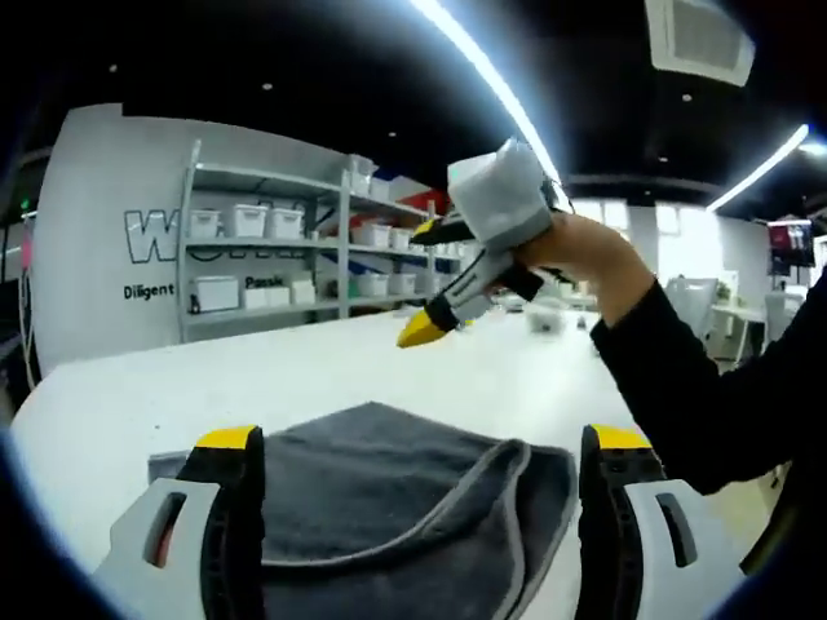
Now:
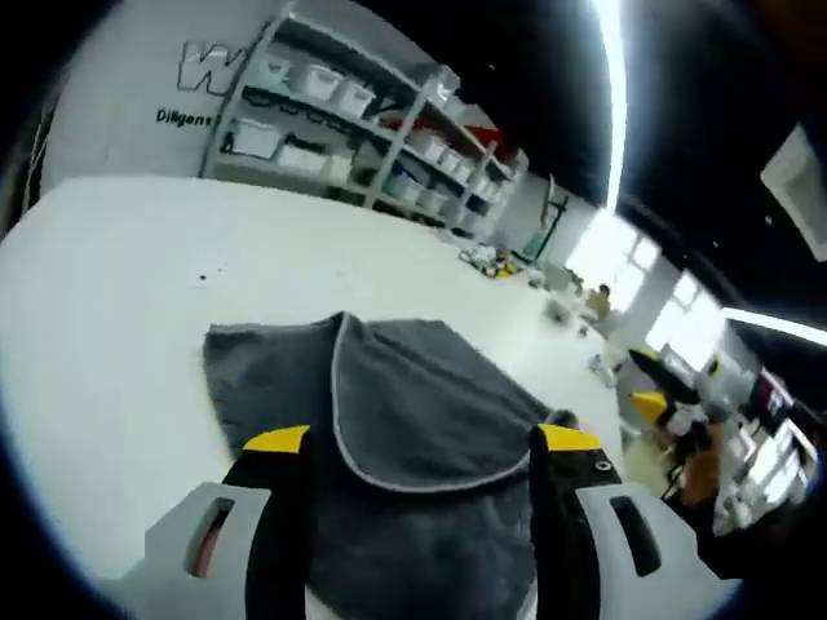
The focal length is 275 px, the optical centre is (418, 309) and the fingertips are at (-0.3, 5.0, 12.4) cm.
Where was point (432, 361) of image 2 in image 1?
[342, 444]
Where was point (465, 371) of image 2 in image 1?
[386, 442]
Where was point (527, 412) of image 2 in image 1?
[469, 455]
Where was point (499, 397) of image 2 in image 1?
[427, 455]
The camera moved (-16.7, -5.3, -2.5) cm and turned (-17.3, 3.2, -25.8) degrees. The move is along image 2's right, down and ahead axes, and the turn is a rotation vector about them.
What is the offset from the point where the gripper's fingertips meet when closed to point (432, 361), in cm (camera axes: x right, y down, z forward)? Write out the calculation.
Match in image 1: (342, 444)
Lens distortion: too large to triangulate
Depth ~ 34.2 cm
Right of the camera = (x - centre x) * depth / focal length = (432 - 418) * 34.2 / 275 = 1.7 cm
Down from the camera = (y - centre y) * depth / focal length = (361 - 309) * 34.2 / 275 = 6.5 cm
From the fingertips = (right, down, depth) - fingertips = (1.7, 6.5, 34.2) - (-0.3, 5.0, 12.4) = (2.0, 1.5, 21.8) cm
Is that point where the fingertips would close? no
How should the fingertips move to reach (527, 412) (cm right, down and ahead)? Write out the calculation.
Match in image 1: (469, 455)
Lens distortion: too large to triangulate
Depth ~ 33.0 cm
Right of the camera ~ 14.7 cm
Down from the camera ~ 13.9 cm
From the fingertips = (right, down, depth) - fingertips = (14.7, 13.9, 33.0) - (-0.3, 5.0, 12.4) = (15.0, 8.9, 20.6) cm
Is that point where the fingertips would close? no
